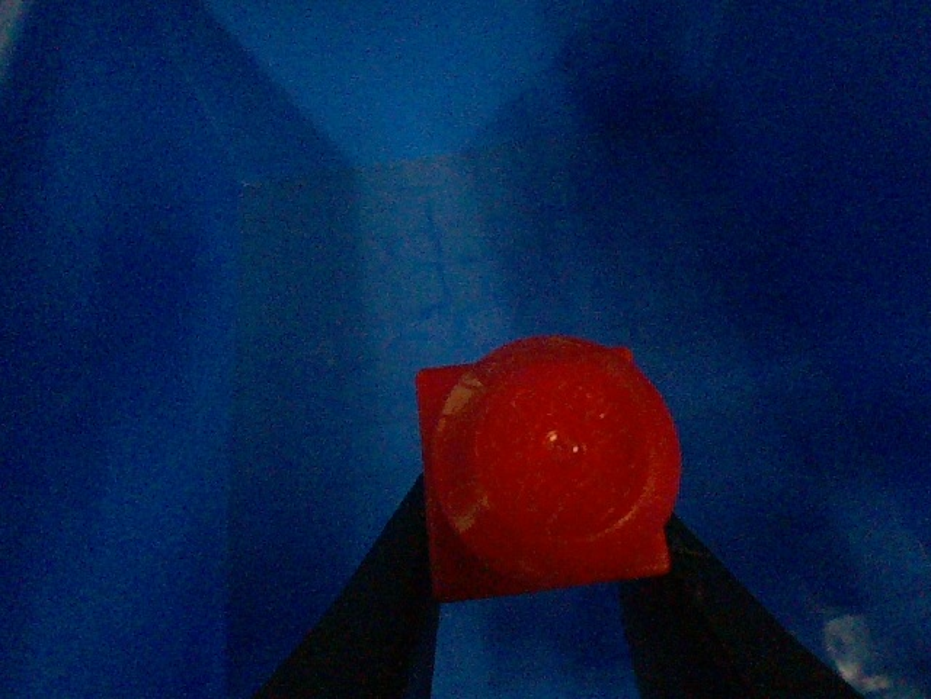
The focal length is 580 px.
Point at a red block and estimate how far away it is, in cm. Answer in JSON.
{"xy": [554, 459], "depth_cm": 6.9}
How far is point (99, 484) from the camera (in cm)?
18.7
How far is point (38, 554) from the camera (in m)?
0.15
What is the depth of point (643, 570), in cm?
7.0
